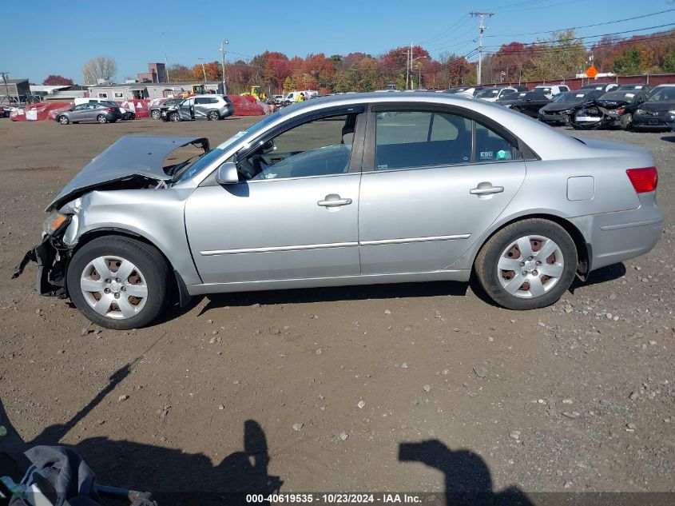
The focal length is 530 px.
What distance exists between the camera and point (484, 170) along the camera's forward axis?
3979mm

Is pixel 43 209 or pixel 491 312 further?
pixel 43 209

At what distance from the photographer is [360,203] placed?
3.88 meters

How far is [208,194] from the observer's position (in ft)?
12.8

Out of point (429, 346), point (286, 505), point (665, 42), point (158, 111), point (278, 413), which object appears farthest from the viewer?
point (665, 42)

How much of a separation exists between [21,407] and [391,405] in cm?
229

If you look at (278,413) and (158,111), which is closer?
(278,413)

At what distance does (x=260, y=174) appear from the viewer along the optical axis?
4031 millimetres

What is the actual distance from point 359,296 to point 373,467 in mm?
2101

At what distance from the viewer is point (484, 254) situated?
13.5 ft

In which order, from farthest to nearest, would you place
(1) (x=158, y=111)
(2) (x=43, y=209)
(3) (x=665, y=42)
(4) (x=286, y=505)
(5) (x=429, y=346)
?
(3) (x=665, y=42)
(1) (x=158, y=111)
(2) (x=43, y=209)
(5) (x=429, y=346)
(4) (x=286, y=505)

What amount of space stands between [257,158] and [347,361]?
179cm

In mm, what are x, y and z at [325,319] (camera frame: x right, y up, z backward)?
(-97, -534, -4270)

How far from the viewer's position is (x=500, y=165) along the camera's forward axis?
4016mm

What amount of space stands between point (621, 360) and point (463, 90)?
38.7 meters

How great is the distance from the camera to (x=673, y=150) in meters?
13.4

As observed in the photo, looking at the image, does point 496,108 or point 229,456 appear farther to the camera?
point 496,108

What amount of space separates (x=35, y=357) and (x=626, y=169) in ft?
15.3

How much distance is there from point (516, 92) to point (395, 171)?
30.6 metres

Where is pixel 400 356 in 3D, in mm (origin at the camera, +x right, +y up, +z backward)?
(439, -722, -3684)

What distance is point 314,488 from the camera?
257cm

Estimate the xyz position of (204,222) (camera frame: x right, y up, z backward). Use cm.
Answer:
(-98, 22, -390)

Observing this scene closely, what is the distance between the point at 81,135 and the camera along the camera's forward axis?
1024 inches
